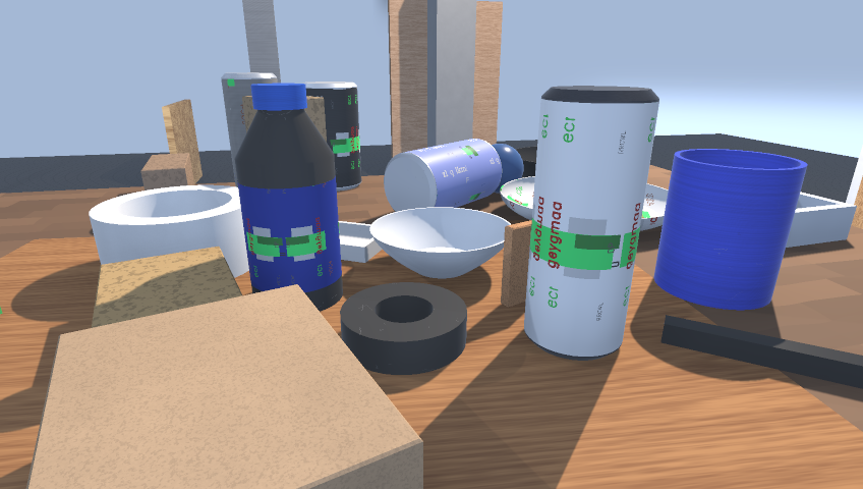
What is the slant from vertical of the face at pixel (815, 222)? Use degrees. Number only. 0
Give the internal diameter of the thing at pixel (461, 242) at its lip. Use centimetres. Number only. 10.2
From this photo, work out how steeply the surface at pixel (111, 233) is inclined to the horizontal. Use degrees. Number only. 90
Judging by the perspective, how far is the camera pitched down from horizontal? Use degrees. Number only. 20
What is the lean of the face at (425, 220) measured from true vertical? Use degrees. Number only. 39
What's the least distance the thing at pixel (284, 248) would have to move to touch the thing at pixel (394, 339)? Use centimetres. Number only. 2.7
